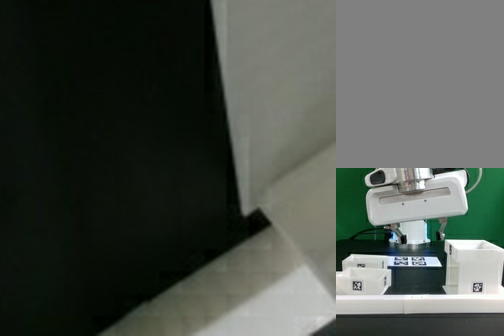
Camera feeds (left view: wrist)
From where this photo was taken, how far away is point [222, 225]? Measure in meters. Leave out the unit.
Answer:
0.224
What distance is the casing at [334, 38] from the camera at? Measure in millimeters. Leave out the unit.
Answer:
224
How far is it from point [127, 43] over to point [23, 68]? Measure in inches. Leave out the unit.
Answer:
1.8
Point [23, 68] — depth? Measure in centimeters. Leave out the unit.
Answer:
18.6
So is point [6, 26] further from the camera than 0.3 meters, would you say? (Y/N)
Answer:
N
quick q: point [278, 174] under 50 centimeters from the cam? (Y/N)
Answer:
Y
